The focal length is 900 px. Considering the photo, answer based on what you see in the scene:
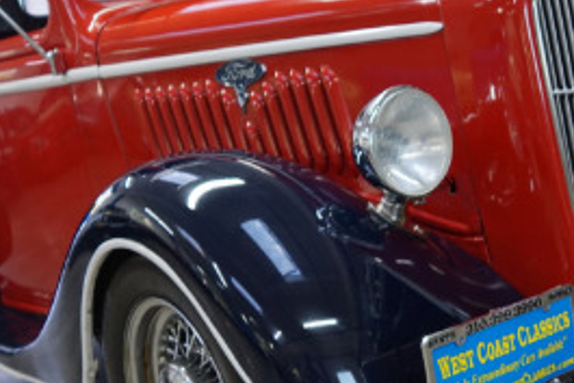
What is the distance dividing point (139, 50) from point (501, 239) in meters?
1.14

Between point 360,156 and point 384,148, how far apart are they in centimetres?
5

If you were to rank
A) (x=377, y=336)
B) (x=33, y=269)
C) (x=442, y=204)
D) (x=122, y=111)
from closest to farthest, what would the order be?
(x=377, y=336), (x=442, y=204), (x=122, y=111), (x=33, y=269)

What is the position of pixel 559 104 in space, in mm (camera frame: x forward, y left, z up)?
(1830, -560, 178)

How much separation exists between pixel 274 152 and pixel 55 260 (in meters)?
1.14

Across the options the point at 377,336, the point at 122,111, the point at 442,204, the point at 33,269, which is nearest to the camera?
the point at 377,336

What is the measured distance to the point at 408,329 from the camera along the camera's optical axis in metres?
1.60

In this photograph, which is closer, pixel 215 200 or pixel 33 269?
pixel 215 200

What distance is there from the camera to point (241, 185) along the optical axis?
1849 millimetres

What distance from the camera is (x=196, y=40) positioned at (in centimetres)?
235

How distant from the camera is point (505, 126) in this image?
1820mm

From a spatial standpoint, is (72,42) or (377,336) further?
(72,42)

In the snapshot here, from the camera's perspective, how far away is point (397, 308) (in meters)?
1.62

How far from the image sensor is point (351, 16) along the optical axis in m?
2.05

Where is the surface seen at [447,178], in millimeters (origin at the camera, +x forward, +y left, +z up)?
(1953, -350, 28)

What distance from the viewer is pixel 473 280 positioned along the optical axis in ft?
5.81

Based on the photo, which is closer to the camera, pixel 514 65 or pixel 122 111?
pixel 514 65

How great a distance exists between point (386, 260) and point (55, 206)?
5.26 feet

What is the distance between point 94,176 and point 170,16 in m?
0.60

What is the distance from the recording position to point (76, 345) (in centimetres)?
225

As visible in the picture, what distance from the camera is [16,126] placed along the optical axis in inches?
121

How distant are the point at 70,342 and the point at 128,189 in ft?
1.66

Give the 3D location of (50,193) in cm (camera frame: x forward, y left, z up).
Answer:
(301, 76, -1)
